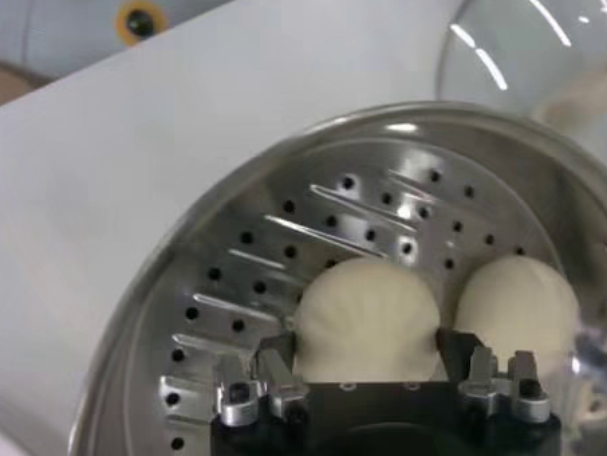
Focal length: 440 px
camera-to-spot at (176, 439) distance: 9.6 inches.
depth to the spot at (552, 200): 10.0 inches.
depth reading for the spot at (32, 378): 14.3 inches.
distance the spot at (22, 246) to the spot at (552, 200): 14.9 inches.
